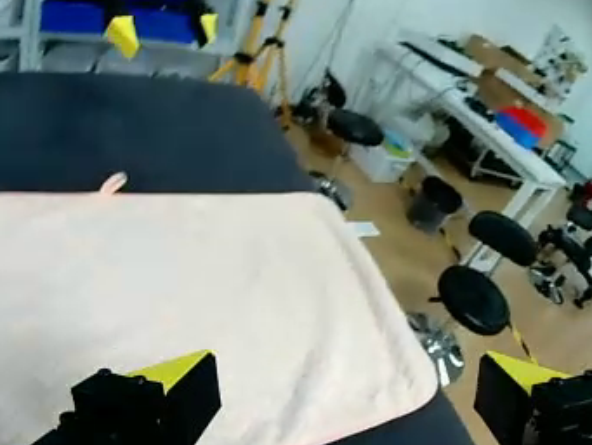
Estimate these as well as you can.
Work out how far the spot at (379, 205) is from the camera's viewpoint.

Roughly 2.0 m.

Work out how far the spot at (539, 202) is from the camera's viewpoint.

Roughly 1.4 m.

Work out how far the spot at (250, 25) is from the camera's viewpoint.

Roughly 1.7 m.

